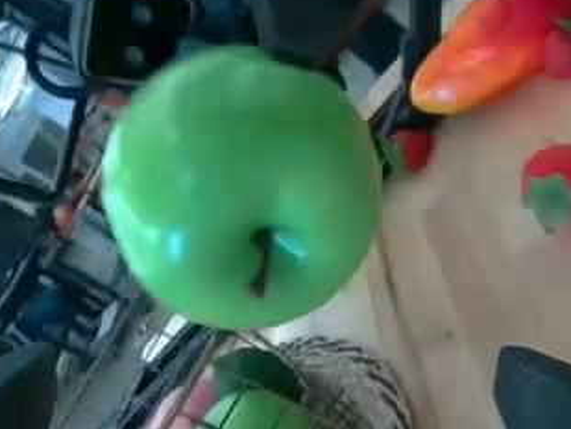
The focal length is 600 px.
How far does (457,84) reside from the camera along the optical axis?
43.6cm

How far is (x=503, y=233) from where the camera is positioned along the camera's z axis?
0.366 meters

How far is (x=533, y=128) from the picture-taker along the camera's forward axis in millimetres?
401

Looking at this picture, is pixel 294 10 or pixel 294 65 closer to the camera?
pixel 294 65

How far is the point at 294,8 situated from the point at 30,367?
13.6 centimetres

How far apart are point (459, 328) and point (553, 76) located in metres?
0.172

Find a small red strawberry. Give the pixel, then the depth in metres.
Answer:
[566,183], 0.311 metres

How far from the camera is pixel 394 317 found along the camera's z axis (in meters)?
0.408

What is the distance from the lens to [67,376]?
460.1cm

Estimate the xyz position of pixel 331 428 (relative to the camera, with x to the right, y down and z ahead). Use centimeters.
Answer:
(2.9, 13.7, 37.8)

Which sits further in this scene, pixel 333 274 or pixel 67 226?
pixel 67 226

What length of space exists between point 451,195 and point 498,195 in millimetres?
46

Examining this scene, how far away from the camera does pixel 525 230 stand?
353 mm

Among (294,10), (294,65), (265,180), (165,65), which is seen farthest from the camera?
(165,65)

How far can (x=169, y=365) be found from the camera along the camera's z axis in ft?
2.238

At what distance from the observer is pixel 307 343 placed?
47.3cm

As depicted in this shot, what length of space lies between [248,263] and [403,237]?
0.318 meters

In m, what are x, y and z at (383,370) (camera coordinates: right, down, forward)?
(0.061, 0.098, 0.376)
